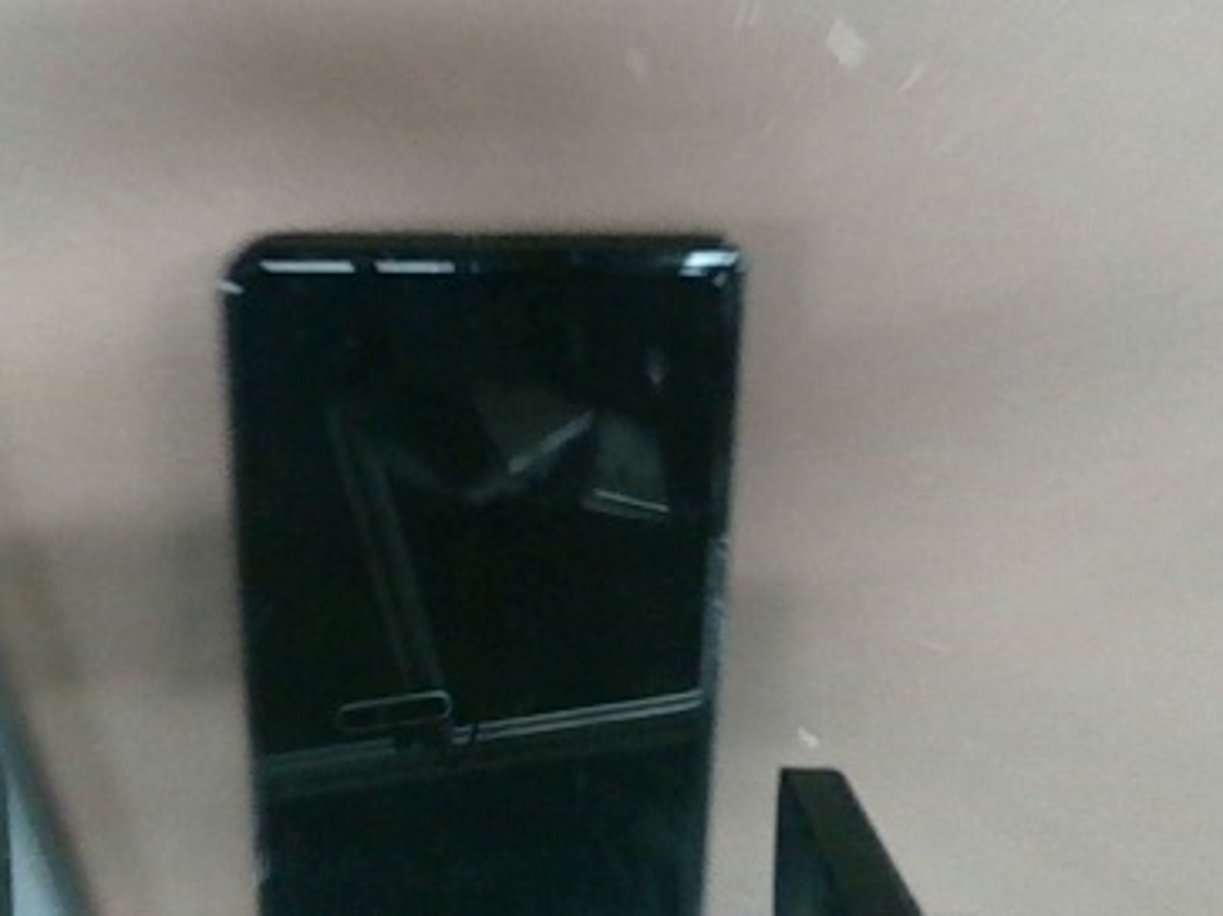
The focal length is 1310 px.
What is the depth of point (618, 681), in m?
0.194
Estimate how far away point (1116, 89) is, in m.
0.177
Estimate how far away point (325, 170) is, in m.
0.179
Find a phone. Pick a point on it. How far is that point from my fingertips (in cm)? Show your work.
Where the fingertips would meet: at (407, 796), depth: about 16.4 cm
Phone: at (480, 426), depth: about 18.1 cm
Forward = object depth - fingertip depth = 18.1 - 16.4 = 1.7 cm
Right of the fingertips: about 0.9 cm
Down from the fingertips: about -4.5 cm
Total distance = sqrt(forward^2 + right^2 + down^2) = sqrt(1.7^2 + 0.9^2 + (-4.5)^2) = 4.9 cm
